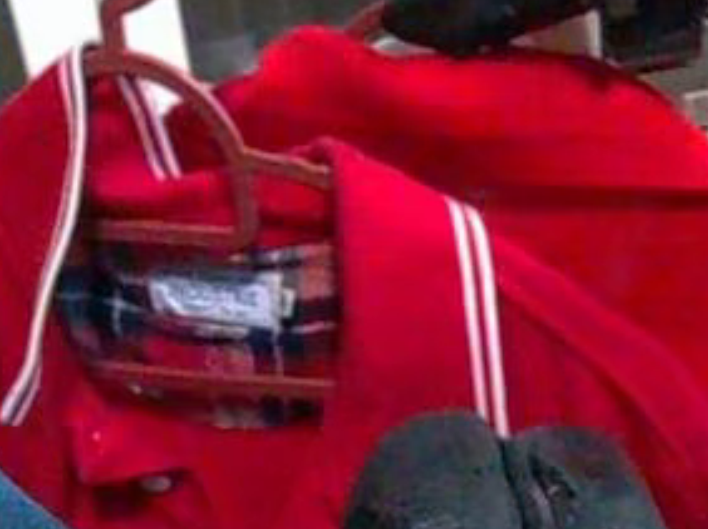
The distance between the camera and the spot at (109, 384) comes out to 36 cm.
From where the picture was taken, the spot at (654, 475) is about 31 cm away.
Measured from the camera, the closer of the spot at (480, 304) and the spot at (89, 347) is the spot at (480, 304).
From the lens, the spot at (455, 354) is about 31 cm away.
